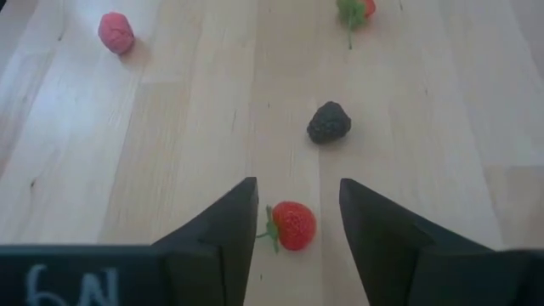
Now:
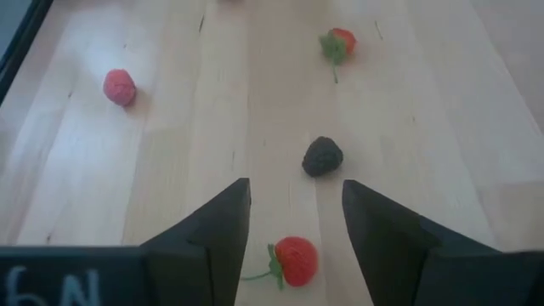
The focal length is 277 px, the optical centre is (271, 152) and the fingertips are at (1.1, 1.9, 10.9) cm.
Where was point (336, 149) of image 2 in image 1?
[344, 116]
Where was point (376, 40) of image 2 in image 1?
[396, 10]
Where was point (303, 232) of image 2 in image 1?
[302, 198]
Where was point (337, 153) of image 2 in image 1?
[345, 121]
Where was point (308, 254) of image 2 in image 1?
[305, 220]
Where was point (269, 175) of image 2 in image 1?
[272, 139]
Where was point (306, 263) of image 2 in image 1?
[303, 228]
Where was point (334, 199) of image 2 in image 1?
[337, 168]
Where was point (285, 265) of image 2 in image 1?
[281, 228]
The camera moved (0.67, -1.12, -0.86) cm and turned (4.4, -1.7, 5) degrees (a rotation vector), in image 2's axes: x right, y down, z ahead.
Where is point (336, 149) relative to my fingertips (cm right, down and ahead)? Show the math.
Match in image 1: (344, 116)
Lens distortion: small
With the camera's turn undone = (344, 116) rotated by (-4.4, 1.7, -5) degrees = (350, 131)
Parallax in y = 131 - 149 = -18 px
Pixels from centre = 131 - 152 = -21 px
Depth = (focal length × move down - pixels from centre × move ahead) / parallax = (277 × (-1.12) - (-21) × (-0.86)) / (-18) = (-310.24 - 18.06) / (-18) = -328.3 / (-18) = 18.2 cm
Right of the camera = (x - centre x) × depth / focal length = (336 - 271) × 18.2 / 277 = 4.3 cm
Down from the camera = (y - centre y) × depth / focal length = (149 - 152) × 18.2 / 277 = -0.2 cm
Offset = (right, down, depth) - fingertips = (4.3, -0.2, 18.2) - (1.1, 1.9, 10.9) = (3.2, -2.1, 7.3) cm
If I closed now, would that point be between the fingertips? no
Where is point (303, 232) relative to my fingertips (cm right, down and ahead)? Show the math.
Match in image 1: (302, 198)
Lens distortion: small
With the camera's turn undone = (302, 198) rotated by (-4.4, 1.7, -5) degrees = (316, 217)
Parallax in y = 217 - 232 = -15 px
Pixels from centre = 217 - 152 = 65 px
Depth = (focal length × move down - pixels from centre × move ahead) / parallax = (277 × (-1.12) - 65 × (-0.86)) / (-15) = (-310.24 - (-55.9)) / (-15) = -254.34 / (-15) = 17.0 cm
Right of the camera = (x - centre x) × depth / focal length = (303 - 271) × 17.0 / 277 = 2.0 cm
Down from the camera = (y - centre y) × depth / focal length = (232 - 152) × 17.0 / 277 = 4.9 cm
Offset = (right, down, depth) - fingertips = (2.0, 4.9, 17.0) - (1.1, 1.9, 10.9) = (0.9, 3.0, 6.1) cm
If I closed now, would that point be between the fingertips? no
